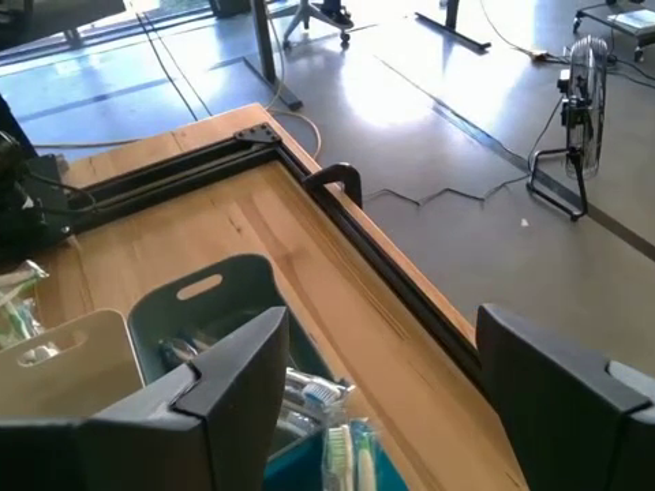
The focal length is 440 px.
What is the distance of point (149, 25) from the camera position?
10.602 ft

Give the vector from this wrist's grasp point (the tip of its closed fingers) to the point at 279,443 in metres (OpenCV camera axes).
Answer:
(-0.059, 0.158, 0.285)

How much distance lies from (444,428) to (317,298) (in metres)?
0.20

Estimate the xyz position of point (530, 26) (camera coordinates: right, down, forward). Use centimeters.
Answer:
(138.9, -150.1, 293.7)

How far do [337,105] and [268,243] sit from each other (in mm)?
2016

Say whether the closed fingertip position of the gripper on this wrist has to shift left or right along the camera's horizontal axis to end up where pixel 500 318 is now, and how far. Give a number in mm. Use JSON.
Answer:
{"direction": "right", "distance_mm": 21}

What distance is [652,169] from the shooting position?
1906mm

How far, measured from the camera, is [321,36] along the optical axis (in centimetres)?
309.0

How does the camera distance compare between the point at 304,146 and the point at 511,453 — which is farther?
the point at 304,146

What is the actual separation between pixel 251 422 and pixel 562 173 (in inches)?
83.53

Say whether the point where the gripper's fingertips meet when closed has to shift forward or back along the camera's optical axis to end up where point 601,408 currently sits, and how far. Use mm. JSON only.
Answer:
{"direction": "back", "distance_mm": 48}

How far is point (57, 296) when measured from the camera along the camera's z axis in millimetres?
537

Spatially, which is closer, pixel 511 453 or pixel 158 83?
pixel 511 453

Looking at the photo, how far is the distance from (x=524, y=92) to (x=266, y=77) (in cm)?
147.9

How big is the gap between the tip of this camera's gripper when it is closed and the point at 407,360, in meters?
0.36

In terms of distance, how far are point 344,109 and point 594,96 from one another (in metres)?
1.24

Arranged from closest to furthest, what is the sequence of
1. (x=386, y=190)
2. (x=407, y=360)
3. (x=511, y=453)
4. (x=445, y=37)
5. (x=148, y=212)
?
(x=511, y=453)
(x=407, y=360)
(x=148, y=212)
(x=386, y=190)
(x=445, y=37)

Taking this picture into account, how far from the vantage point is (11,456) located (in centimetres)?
3.5

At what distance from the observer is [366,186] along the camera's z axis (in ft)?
6.43

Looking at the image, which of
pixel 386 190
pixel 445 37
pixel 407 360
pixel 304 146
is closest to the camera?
pixel 407 360

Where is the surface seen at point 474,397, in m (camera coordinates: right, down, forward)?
(0.141, 0.146, 0.415)

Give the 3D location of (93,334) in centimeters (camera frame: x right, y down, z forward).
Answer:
(-22.3, 8.5, 42.9)

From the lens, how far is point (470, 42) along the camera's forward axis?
2854 millimetres

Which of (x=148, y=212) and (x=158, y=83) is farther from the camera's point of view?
(x=158, y=83)

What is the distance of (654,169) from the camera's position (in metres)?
1.91

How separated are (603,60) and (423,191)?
31.89 inches

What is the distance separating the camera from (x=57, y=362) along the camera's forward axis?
42.8 centimetres
